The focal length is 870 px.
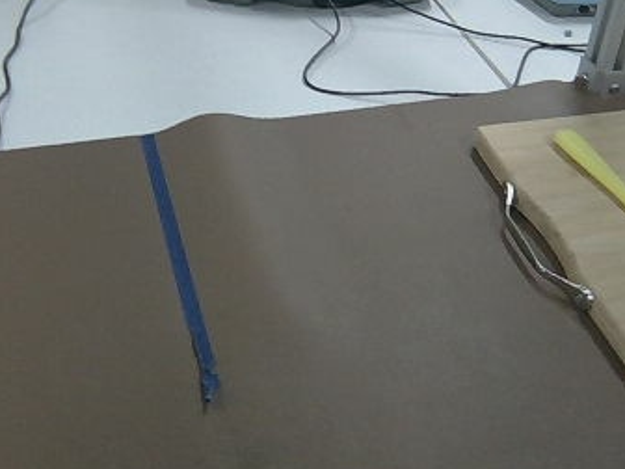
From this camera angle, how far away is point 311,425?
45.7 centimetres

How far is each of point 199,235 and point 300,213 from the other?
0.07 m

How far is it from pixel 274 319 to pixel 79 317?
111 mm

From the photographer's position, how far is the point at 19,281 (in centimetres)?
52.2

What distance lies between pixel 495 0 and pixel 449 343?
684mm

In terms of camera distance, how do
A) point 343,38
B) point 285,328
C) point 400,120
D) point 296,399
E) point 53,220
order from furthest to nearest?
point 343,38 > point 400,120 > point 53,220 > point 285,328 > point 296,399

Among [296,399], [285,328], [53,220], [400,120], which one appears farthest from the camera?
[400,120]

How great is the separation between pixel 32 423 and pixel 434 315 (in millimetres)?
230

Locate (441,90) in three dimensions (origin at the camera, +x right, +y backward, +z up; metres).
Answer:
(0.136, -0.899, 0.152)

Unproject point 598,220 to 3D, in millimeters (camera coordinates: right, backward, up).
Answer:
(187, -562, 9)

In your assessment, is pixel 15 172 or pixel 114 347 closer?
pixel 114 347

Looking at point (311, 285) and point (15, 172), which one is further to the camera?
point (15, 172)

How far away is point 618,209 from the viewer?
1.875 feet

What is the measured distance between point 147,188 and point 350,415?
0.739ft

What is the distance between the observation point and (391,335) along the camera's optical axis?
1.657 ft

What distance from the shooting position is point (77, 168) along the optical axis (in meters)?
0.61

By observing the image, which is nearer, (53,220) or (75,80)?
(53,220)

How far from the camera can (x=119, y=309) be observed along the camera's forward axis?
0.51 m

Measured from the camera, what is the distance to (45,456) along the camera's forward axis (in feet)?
1.43

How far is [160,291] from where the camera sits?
1.716 ft

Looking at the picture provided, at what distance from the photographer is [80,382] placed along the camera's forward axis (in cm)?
47.0

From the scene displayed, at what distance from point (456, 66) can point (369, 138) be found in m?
0.33

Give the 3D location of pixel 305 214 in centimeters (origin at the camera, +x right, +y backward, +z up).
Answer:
(-0.4, -58.2, 1.3)
